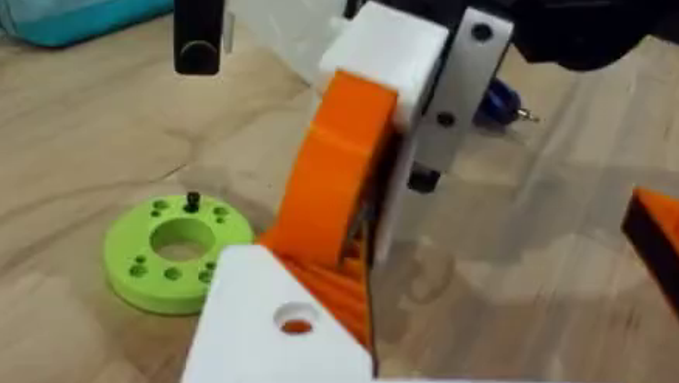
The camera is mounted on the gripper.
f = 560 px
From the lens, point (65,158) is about 0.432 m away.
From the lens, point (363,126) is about 0.144 m away.
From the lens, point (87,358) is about 0.309 m away.
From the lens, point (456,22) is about 0.202 m away.
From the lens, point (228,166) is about 0.452 m away.
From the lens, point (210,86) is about 0.542 m away.
